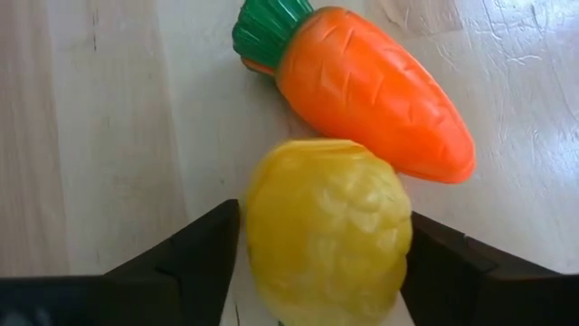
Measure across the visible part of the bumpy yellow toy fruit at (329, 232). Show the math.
True size: about 4.2 cm
Edges: (247, 232), (411, 232)
Size in the image = 411 - 247 = 164 px
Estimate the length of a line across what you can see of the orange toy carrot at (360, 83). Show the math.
True size: about 3.6 cm
Edges: (322, 133), (394, 41)
Size in the image = sqrt((394 - 322)^2 + (133 - 41)^2) = 117 px
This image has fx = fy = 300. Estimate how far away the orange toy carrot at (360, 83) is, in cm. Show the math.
Distance from the camera = focal length * true size / size in the image = 300 * 3.6 / 117 = 9.2 cm
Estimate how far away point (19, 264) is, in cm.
10.5
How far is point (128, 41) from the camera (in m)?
0.122
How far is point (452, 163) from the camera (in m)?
0.090
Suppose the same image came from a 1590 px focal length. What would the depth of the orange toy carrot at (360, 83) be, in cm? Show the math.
Distance from the camera = focal length * true size / size in the image = 1590 * 3.6 / 117 = 48.9 cm
